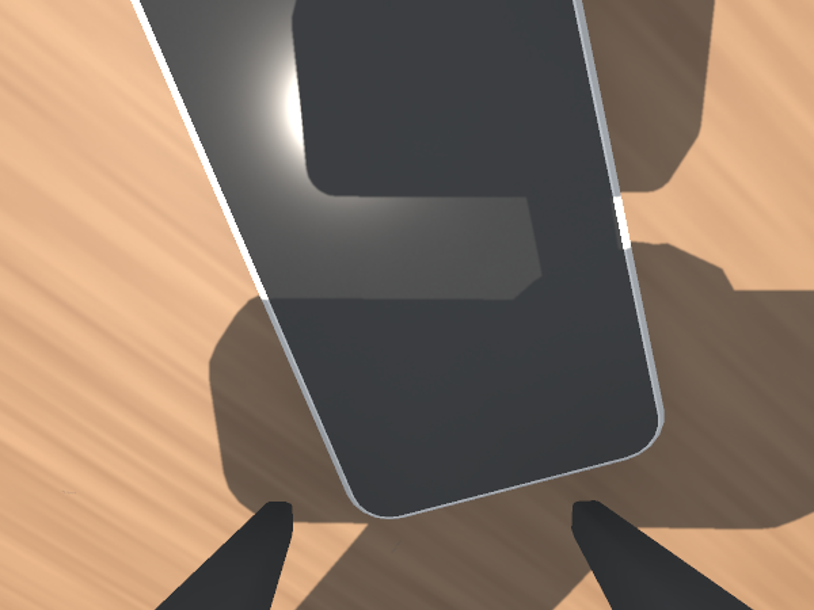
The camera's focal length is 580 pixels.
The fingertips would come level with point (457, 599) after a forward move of 0.6 in.
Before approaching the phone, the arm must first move 0.1 in to the left and 2.7 in up.
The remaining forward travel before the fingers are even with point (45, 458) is 0.3 in.
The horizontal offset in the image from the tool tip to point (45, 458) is 3.9 in to the left.
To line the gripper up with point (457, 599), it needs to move 0.3 in to the right.
